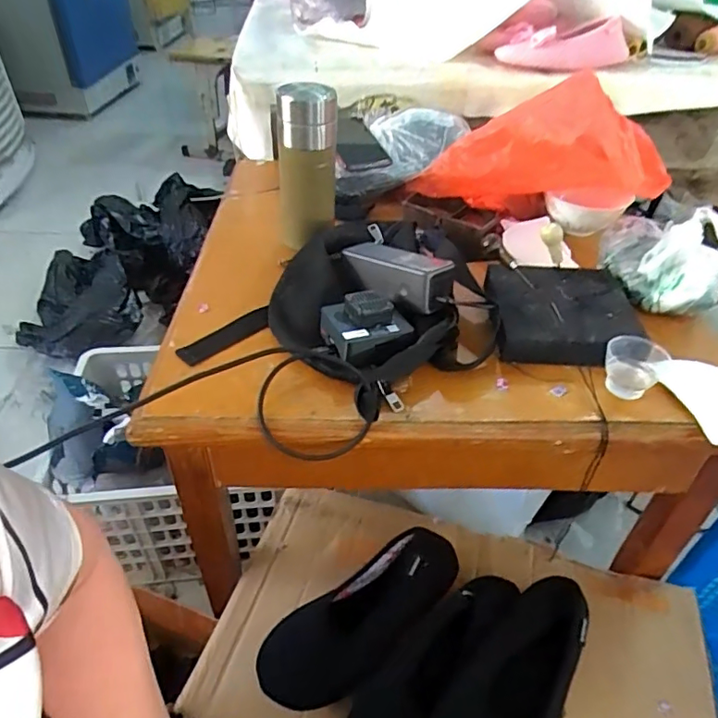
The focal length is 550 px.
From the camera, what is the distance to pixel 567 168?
72.6cm

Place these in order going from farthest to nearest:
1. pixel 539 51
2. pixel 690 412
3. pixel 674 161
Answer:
pixel 674 161
pixel 539 51
pixel 690 412

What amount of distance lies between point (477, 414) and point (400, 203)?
16.07 inches

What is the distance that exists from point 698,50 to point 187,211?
1.332 m

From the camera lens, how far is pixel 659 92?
96.5 centimetres

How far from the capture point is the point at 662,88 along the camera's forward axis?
96.1cm

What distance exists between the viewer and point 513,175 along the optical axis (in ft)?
2.450

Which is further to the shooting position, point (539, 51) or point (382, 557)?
point (539, 51)

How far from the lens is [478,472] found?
22.21 inches

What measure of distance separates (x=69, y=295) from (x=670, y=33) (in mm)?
1469

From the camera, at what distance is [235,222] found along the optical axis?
841mm

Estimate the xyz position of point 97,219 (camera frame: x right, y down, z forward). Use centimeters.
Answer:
(-84.9, -45.2, 178.9)

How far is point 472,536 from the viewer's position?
2.433ft

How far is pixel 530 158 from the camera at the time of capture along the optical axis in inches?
28.75

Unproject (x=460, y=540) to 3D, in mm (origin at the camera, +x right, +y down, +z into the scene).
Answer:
(134, 240, 726)

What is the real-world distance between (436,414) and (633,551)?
1.273 ft

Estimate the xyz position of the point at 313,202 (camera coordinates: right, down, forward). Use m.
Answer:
(-0.063, -0.215, 0.756)

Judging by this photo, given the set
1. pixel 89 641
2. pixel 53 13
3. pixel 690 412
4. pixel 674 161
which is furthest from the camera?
pixel 53 13

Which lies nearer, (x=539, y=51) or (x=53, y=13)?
(x=539, y=51)

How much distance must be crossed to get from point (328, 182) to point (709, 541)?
2.307 feet

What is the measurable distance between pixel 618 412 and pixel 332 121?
1.434 ft

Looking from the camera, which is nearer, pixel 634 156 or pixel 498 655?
pixel 498 655

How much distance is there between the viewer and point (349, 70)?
3.007 ft
